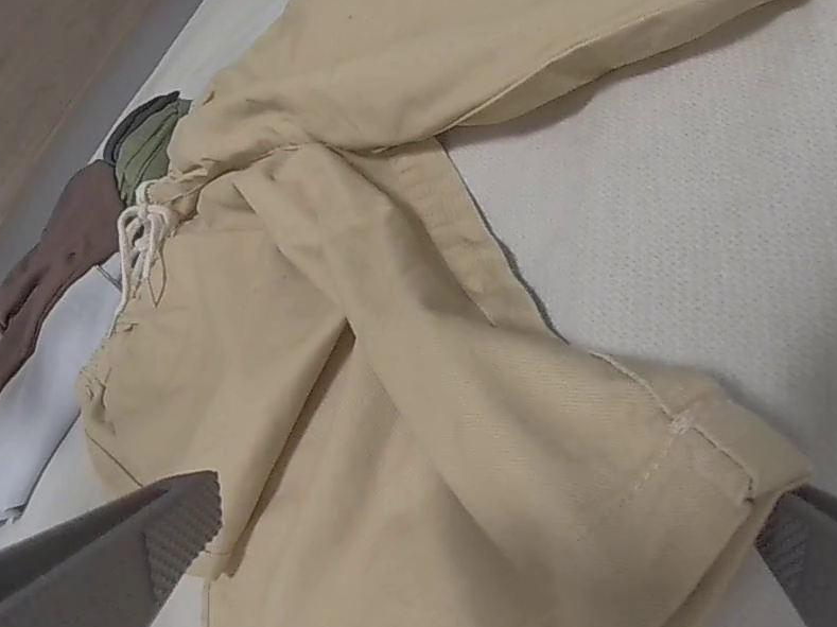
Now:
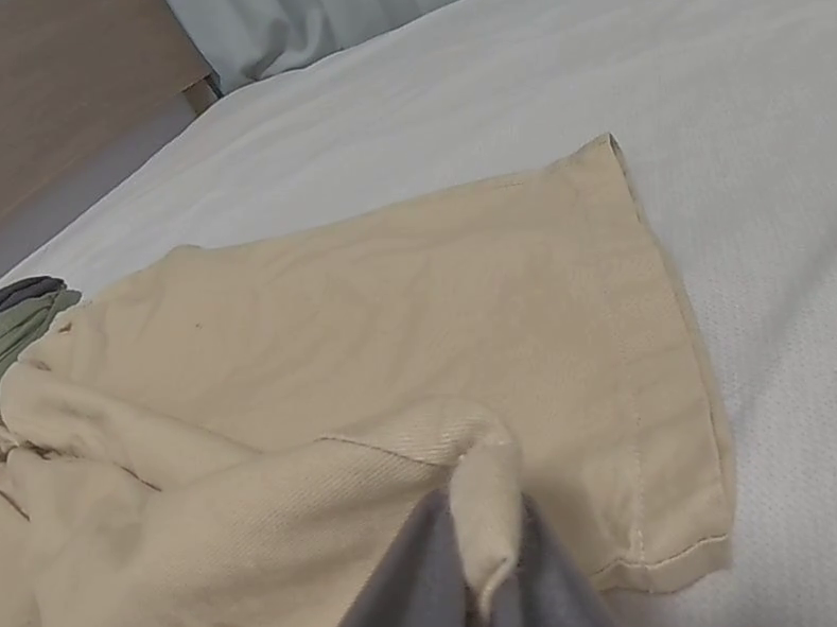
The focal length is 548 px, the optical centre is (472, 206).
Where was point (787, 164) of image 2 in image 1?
out of view
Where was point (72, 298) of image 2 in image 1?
[195, 97]
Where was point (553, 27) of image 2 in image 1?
out of view
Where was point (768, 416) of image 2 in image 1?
out of view
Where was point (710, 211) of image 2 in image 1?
out of view
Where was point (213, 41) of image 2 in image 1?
out of view
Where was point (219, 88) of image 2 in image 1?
out of view
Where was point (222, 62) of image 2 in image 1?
out of view
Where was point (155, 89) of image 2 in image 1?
out of view
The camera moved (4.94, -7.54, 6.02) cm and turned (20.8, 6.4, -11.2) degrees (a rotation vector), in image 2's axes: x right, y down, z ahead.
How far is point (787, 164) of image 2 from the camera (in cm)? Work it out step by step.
In image 1: out of view, so can't triangulate
Depth by eye ≈ 21.8 cm
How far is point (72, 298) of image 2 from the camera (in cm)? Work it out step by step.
In image 1: (195, 97)
Lens distortion: too large to triangulate
Depth by eye ≈ 49.4 cm
